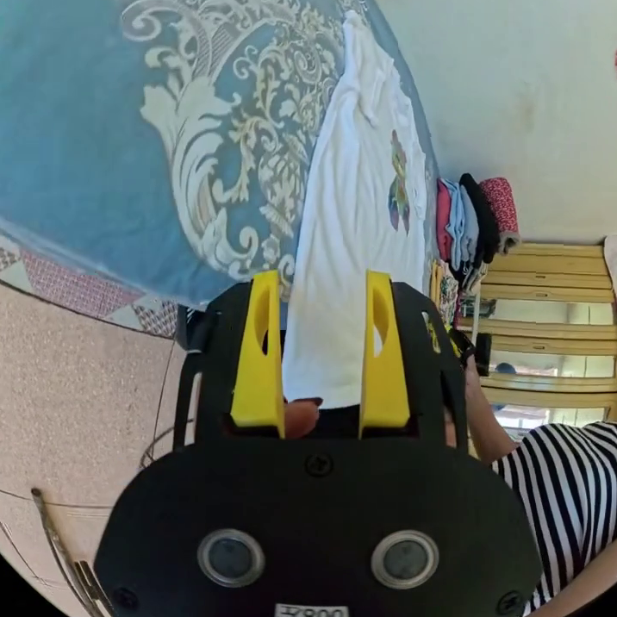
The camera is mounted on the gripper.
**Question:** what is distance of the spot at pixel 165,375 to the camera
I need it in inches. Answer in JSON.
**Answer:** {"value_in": 27.1}

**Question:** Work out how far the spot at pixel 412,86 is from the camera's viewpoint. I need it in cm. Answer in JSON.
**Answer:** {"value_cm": 63.6}

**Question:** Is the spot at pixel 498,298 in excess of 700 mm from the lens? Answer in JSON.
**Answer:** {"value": true}

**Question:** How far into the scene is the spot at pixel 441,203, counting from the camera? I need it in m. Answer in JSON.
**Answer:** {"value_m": 1.035}

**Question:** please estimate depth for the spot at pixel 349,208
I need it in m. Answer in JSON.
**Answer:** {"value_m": 0.313}

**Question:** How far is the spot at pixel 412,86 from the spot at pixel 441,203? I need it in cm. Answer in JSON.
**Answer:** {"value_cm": 59.2}

